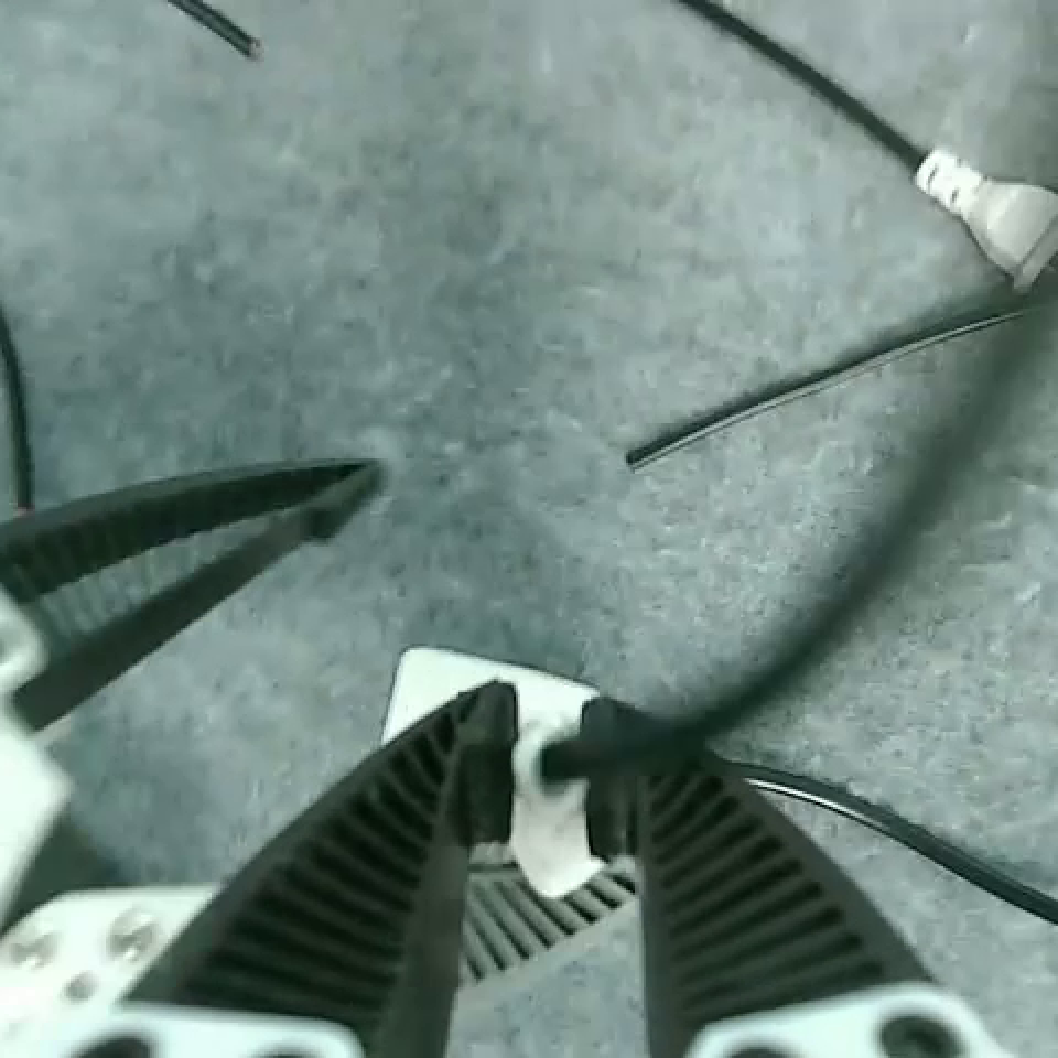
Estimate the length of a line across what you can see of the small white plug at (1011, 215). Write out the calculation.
Physical span: about 3.9 cm
Edges: (929, 156), (1056, 248)
Span in the image = sqrt((1056 - 929)^2 + (248 - 156)^2) = 157 px
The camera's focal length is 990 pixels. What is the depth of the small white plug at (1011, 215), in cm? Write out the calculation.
Depth = focal length * physical span / span in the image = 990 * 3.9 / 157 = 24.6 cm
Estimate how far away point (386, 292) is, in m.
0.272
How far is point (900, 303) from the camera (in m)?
0.249
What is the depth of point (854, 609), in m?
0.242
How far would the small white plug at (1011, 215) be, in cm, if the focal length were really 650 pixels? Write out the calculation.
Depth = focal length * physical span / span in the image = 650 * 3.9 / 157 = 16.1 cm
